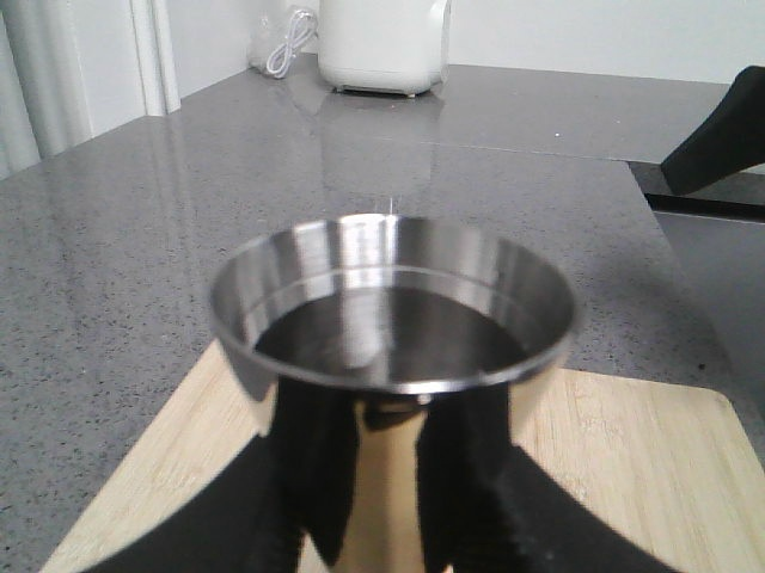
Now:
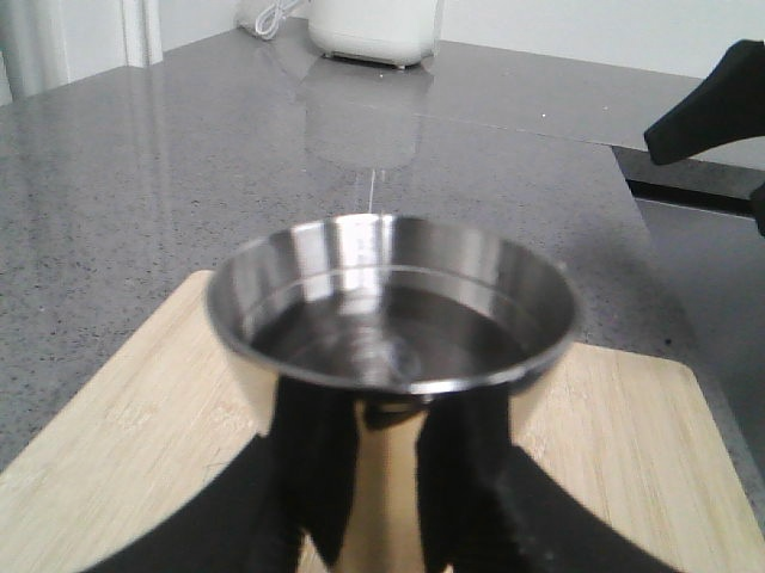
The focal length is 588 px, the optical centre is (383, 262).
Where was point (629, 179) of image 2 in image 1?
[648, 194]
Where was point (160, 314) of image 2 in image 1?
[198, 371]
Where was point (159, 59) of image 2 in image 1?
[177, 106]
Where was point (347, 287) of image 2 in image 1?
moved
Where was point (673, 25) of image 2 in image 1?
[680, 33]
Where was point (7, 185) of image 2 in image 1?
[42, 246]
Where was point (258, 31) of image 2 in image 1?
[270, 70]
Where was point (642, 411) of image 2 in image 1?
[680, 444]
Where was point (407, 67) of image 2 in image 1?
[417, 95]
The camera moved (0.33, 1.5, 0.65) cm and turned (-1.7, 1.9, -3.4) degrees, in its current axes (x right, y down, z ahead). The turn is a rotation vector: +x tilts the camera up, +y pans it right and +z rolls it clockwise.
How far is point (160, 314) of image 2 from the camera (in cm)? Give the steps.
In image 1: (198, 371)
Lens distortion: small
Without the rotation = (198, 371) rotated by (1.7, -1.9, 3.4) degrees = (172, 342)
Shift in y = 342 - 314 = 28 px
Pixels from centre = 342 - 262 = 80 px
Depth = (focal length * move down - pixels from centre * move ahead) / shift = (588 * 1.5 - 80 * 0.65) / 28 = (882 - 52) / 28 = 830 / 28 = 29.6 cm
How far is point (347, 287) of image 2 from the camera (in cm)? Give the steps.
In image 1: it moved, so can't triangulate
Depth ≈ 9.6 cm
